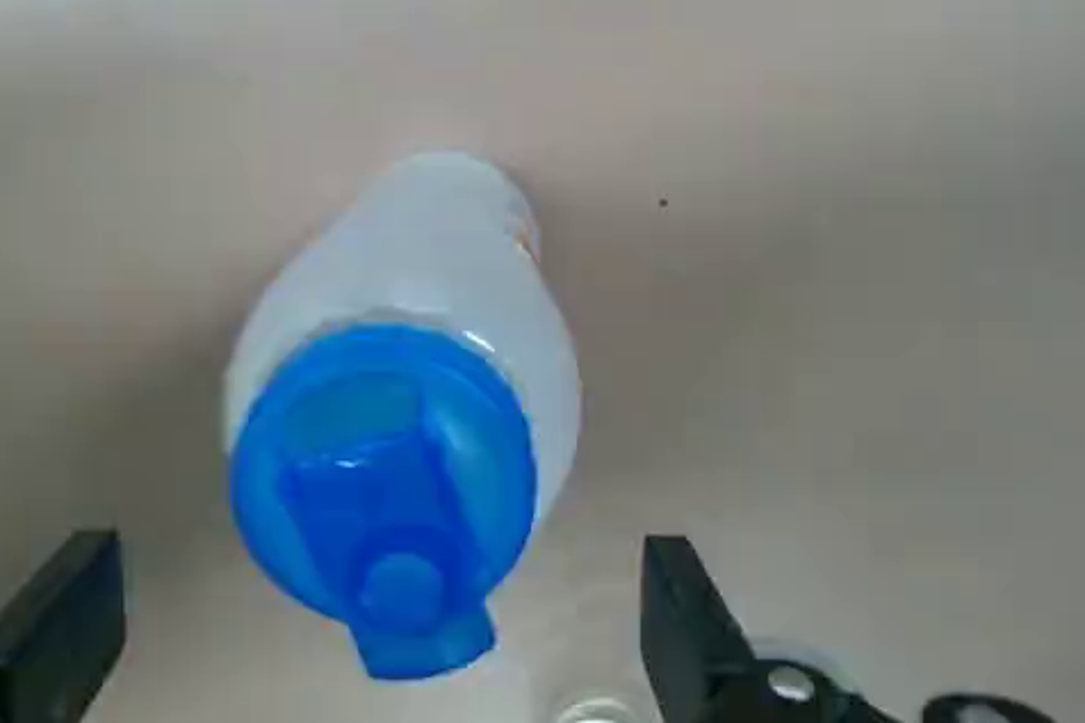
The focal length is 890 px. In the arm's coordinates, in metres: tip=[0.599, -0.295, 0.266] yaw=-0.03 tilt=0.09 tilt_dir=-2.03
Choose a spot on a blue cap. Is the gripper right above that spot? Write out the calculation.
Blue cap: pixel (381, 477)
Spot straight below the gripper: (393, 521)
Error right in the picture ≈ -0.002 m
Error up in the picture ≈ 0.007 m
Picture right, in the arm's axes = (cos(yaw), sin(yaw)) = (cos(-0.03), sin(-0.03)) = (1.000, -0.030)
Picture up, in the arm's axes = (-sin(yaw), cos(yaw)) = (0.030, 1.000)
Move = error right × picture right + error up × picture up = -0.002 × (1.000, -0.030) + 0.007 × (0.030, 1.000) = (-0.002, 0.007) m
New position = tip + move = (0.599, -0.295) + (-0.002, 0.007) = (0.597, -0.288) m
Length of the move = √((-0.002)² + 0.007²) = 0.007 m
Lined up (within 0.02 m)? 0.007 < 0.02, so yes
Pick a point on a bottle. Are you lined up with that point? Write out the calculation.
Bottle: pixel (402, 395)
Spot straight below the gripper: (393, 521)
Error right in the picture ≈ 0.001 m
Error up in the picture ≈ 0.020 m
Picture right, in the arm's axes = (cos(yaw), sin(yaw)) = (cos(-0.03), sin(-0.03)) = (1.000, -0.030)
Picture up, in the arm's axes = (-sin(yaw), cos(yaw)) = (0.030, 1.000)
Move = error right × picture right + error up × picture up = 0.001 × (1.000, -0.030) + 0.020 × (0.030, 1.000) = (0.002, 0.020) m
New position = tip + move = (0.599, -0.295) + (0.002, 0.020) = (0.601, -0.275) m
Length of the move = √(0.002² + 0.020²) = 0.02010 m
Lined up (within 0.02 m)? 0.02010 ≥ 0.02, so no
